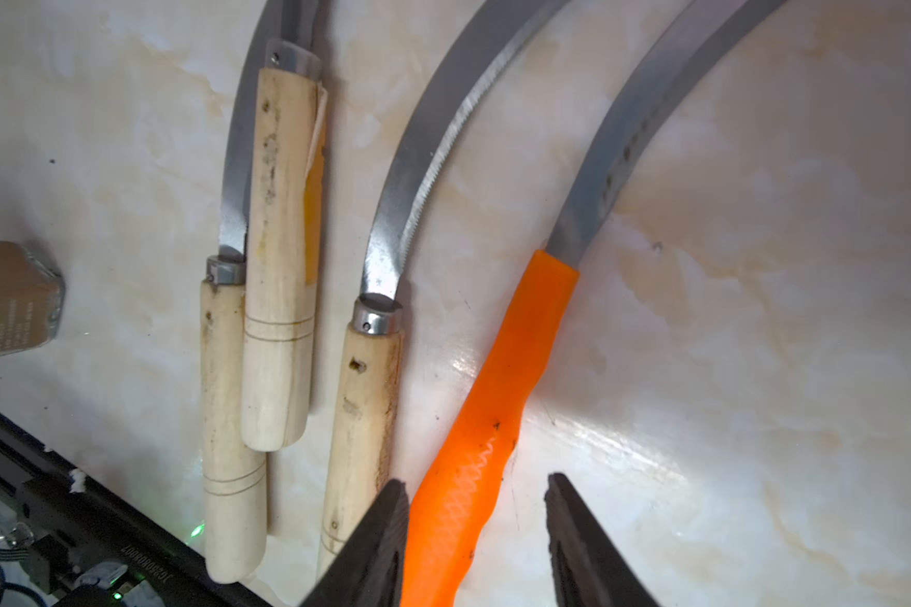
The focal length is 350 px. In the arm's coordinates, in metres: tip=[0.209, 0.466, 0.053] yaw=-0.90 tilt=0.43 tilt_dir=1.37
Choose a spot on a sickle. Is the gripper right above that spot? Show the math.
Sickle: at (497, 410)
Spot straight below the gripper: (500, 453)
Gap right in the image ≈ -0.002 m
Gap up in the image ≈ 0.014 m
Image right, in the arm's axes = (cos(yaw), sin(yaw)) = (cos(-0.90), sin(-0.90)) = (0.622, -0.783)
Image up, in the arm's axes = (-sin(yaw), cos(yaw)) = (0.783, 0.622)
Move = gap right × image right + gap up × image up = -0.002 × (0.622, -0.783) + 0.014 × (0.783, 0.622) = (0.010, 0.010) m
New position = tip + move = (0.209, 0.466) + (0.010, 0.010) = (0.219, 0.476) m
Distance to move = √(0.010² + 0.010²) = 0.014 m
Lined up (within 0.02 m)? 0.014 < 0.02, so yes
